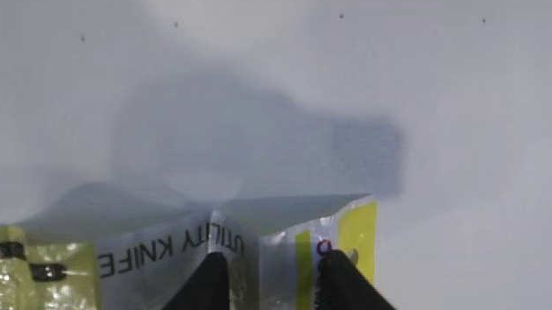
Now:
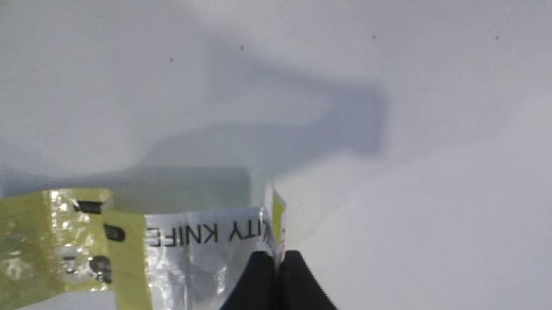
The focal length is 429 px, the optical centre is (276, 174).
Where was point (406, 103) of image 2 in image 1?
[371, 98]
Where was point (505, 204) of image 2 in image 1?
[482, 215]
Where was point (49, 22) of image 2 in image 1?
out of view
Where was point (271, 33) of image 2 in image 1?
[203, 8]
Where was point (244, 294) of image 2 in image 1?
on the gripper
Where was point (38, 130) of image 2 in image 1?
out of view
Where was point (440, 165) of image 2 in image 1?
[410, 171]
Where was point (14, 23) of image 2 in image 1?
out of view
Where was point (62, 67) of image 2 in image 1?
out of view
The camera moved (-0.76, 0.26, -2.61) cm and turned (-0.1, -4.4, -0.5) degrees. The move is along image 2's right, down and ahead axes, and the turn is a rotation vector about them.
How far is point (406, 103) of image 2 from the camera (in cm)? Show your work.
Same point in image 1: (371, 98)
Lens distortion: small
With the camera's turn undone = (371, 98) rotated by (0.1, 4.4, 0.5) degrees = (407, 97)
Disparity in y = 97 - 103 = -6 px, too small to triangulate
Depth ~ 14.6 cm
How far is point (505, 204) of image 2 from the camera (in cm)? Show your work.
Same point in image 1: (482, 215)
Lens distortion: small
With the camera's turn undone = (482, 215) rotated by (0.1, 4.4, 0.5) degrees = (524, 218)
Disparity in x = 524 - 505 = 19 px
Pixels from centre = 524 - 276 = 248 px
Depth = (focal length * move right - pixels from centre * move ahead) / disparity = (429 * (-0.76) - 248 * (-2.61)) / 19 = (-326.04 - (-647.28)) / 19 = 321.24 / 19 = 16.9 cm
